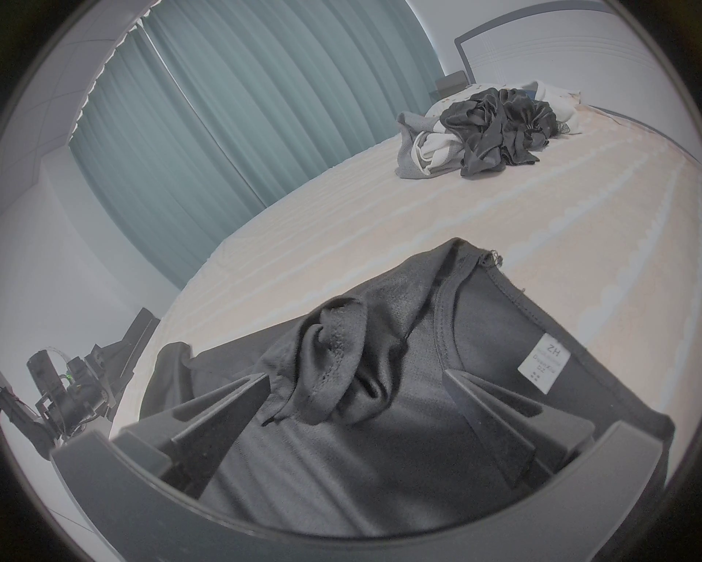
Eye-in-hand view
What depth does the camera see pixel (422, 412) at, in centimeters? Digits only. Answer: 8
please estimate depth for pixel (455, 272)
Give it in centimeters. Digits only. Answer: 13
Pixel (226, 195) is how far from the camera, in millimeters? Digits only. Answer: 1307
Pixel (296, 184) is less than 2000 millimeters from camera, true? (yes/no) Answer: Yes
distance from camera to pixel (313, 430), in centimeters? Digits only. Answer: 10
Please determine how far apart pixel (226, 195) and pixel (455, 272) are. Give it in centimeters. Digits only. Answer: 176
